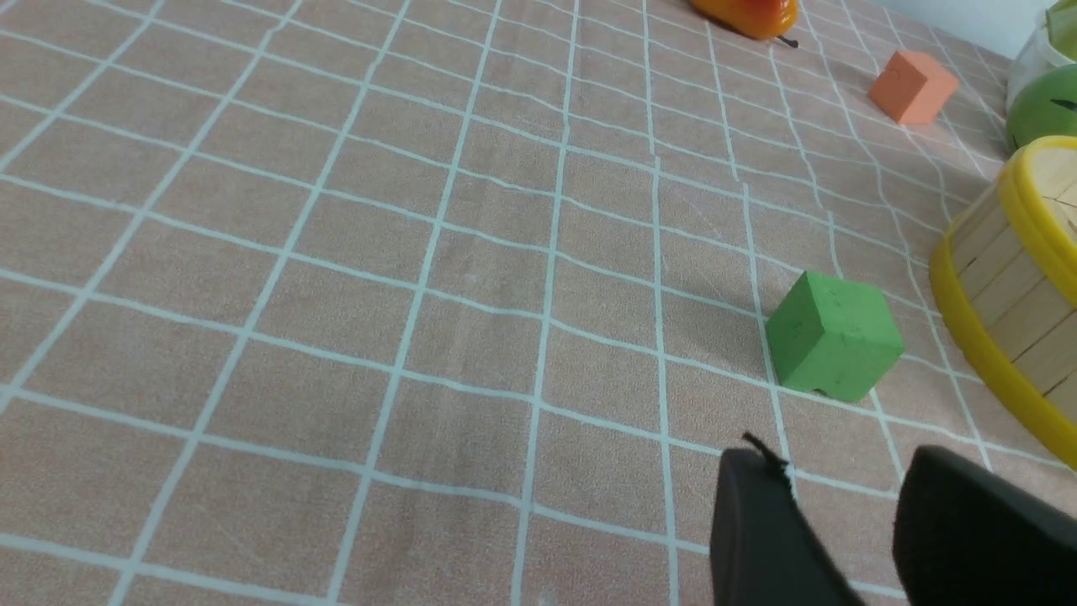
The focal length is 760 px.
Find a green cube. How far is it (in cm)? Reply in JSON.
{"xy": [832, 336], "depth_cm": 27.5}
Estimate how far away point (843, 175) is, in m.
0.438
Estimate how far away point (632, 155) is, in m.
0.384
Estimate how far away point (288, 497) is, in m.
0.205
